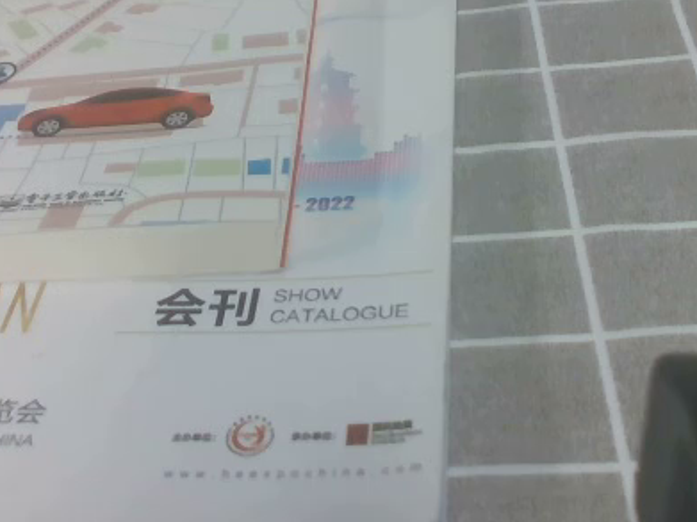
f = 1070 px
Find the catalogue. Give the pixel, then the depth in cm.
=> (120, 373), 27.1 cm
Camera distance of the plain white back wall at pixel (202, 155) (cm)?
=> not found
